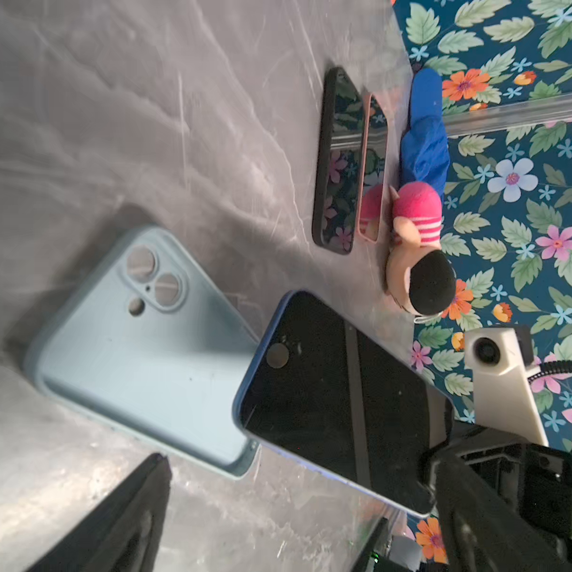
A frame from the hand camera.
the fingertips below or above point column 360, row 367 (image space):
below
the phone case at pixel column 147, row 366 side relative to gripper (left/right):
left
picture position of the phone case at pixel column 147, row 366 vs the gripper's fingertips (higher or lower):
higher
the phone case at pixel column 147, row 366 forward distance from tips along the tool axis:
6 cm
